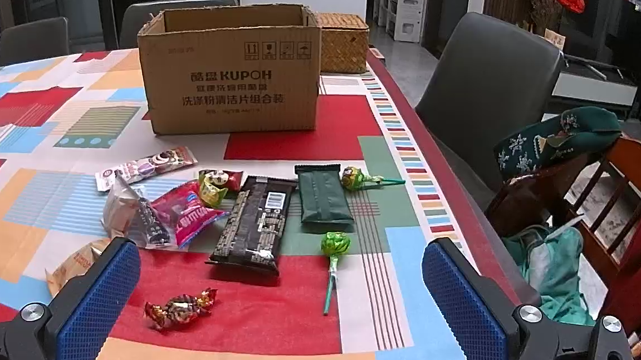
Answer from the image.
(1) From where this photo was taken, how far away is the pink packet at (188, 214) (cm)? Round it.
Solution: 30 centimeters
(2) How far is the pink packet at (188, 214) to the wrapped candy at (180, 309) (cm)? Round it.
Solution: 10 centimeters
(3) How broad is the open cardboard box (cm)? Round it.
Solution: 23 centimeters
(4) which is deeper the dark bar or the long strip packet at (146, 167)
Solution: the long strip packet
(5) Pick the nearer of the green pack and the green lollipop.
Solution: the green lollipop
